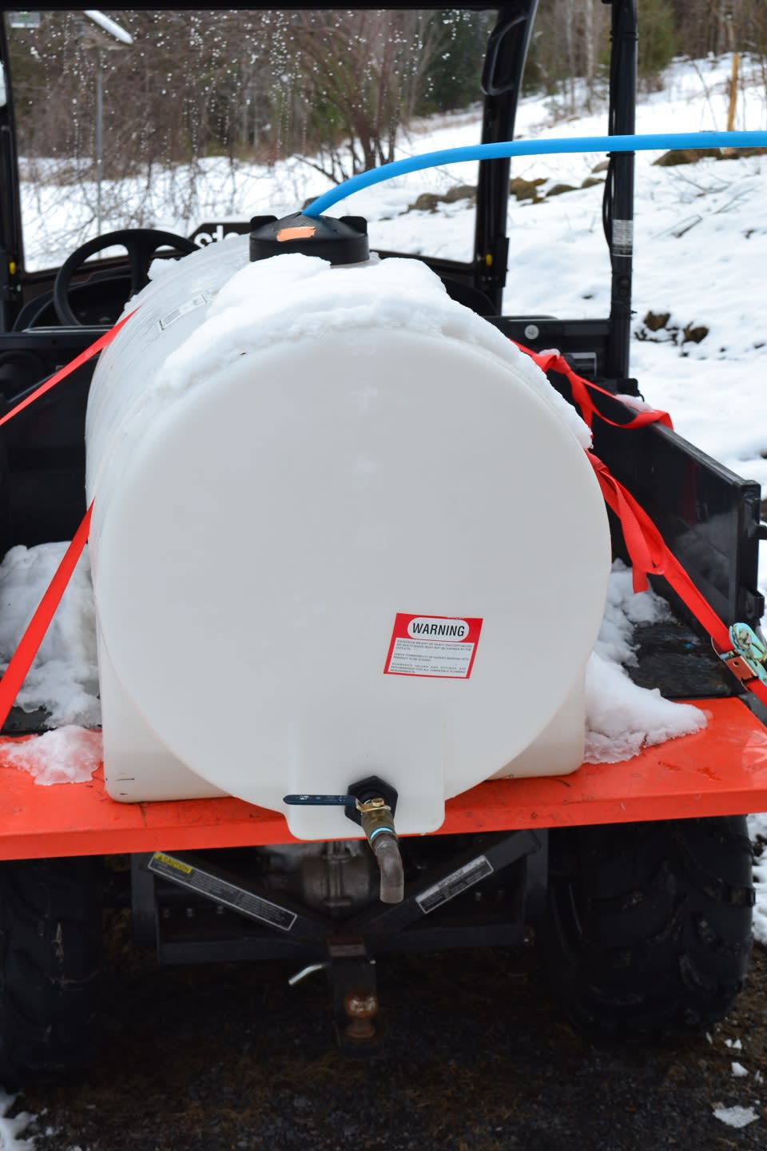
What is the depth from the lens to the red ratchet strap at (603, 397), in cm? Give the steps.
Edge pixels: (519, 343), (673, 429)
Real size parallel to the image plane: about 41.8 cm
Size in the image = sqrt((673 - 519)^2 + (429 - 343)^2) = 176 px
Focal length: about 1190 px
Depth = focal length * real size / size in the image = 1190 * 41.8 / 176 = 282.6 cm
